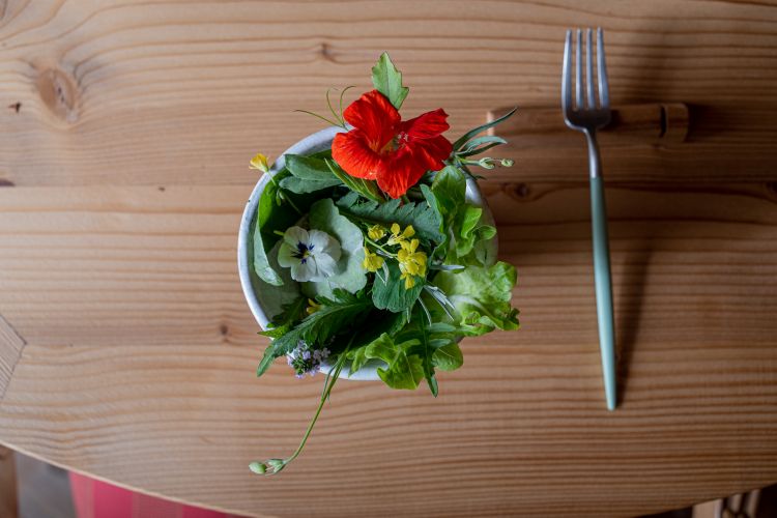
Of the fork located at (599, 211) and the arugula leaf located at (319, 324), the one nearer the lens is the arugula leaf.
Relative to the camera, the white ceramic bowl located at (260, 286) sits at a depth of 0.511 meters.
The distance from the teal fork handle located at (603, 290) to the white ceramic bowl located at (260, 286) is 0.213 meters.
